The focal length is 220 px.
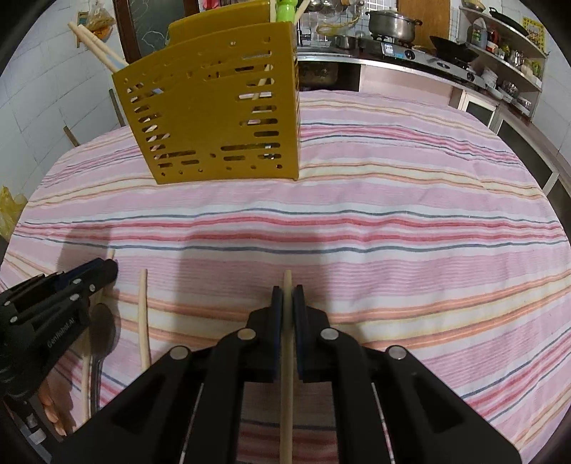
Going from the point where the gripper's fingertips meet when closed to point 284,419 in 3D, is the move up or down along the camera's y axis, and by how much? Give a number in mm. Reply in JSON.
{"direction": "down", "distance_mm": 55}

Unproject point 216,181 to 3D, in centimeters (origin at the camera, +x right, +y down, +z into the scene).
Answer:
(-6.3, -4.8, 18.8)

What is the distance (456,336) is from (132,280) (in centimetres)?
22.4

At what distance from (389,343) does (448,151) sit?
237 millimetres

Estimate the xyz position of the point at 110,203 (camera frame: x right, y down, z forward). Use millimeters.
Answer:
(-197, -35, 186)

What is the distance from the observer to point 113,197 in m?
0.192

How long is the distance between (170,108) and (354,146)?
175mm

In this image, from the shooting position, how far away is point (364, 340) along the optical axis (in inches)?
4.06

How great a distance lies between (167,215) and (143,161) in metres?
0.125

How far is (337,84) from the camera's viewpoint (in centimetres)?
83.0

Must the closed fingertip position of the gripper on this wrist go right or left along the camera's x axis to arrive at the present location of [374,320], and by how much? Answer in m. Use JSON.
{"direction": "right", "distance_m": 0.048}

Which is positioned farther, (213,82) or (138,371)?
(213,82)

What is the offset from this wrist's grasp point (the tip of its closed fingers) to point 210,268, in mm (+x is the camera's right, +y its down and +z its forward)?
(-50, -15, 5)

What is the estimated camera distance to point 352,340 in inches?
2.80

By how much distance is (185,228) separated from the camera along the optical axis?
0.155m

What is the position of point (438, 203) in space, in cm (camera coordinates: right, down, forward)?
(13.0, -2.6, 15.3)

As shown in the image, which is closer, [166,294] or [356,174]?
[166,294]

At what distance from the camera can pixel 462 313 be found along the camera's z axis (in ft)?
0.331

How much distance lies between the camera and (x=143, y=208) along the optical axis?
0.174m

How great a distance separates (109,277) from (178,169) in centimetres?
11.6

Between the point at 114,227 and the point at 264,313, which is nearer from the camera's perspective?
the point at 264,313

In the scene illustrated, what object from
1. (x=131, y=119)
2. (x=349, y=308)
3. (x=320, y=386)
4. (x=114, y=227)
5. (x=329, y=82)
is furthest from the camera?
(x=329, y=82)

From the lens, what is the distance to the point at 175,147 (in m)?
0.164

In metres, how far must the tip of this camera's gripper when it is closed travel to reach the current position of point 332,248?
0.040

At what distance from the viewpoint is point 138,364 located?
9.7 cm

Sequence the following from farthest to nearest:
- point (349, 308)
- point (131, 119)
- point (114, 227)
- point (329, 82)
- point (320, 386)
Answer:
1. point (329, 82)
2. point (114, 227)
3. point (131, 119)
4. point (349, 308)
5. point (320, 386)

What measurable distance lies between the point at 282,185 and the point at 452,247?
14.3 cm
